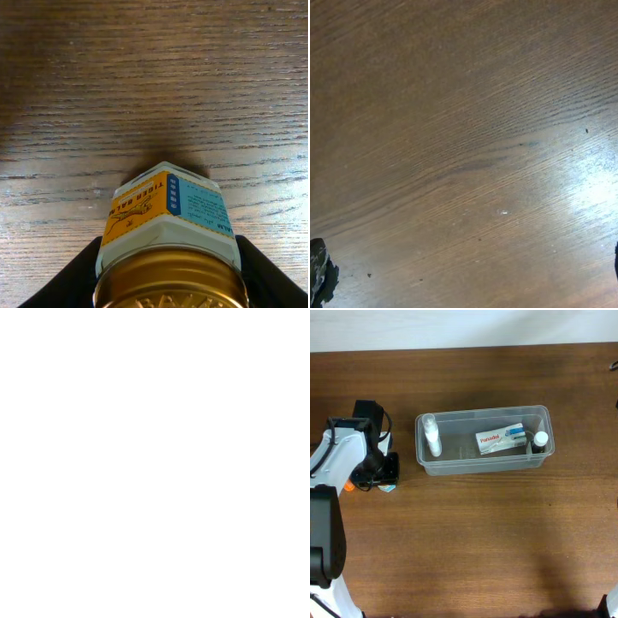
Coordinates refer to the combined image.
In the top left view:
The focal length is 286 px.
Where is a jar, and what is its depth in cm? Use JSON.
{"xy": [172, 233], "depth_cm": 6.8}
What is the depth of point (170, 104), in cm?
9.6
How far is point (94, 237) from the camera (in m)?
0.119
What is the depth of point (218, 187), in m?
0.104
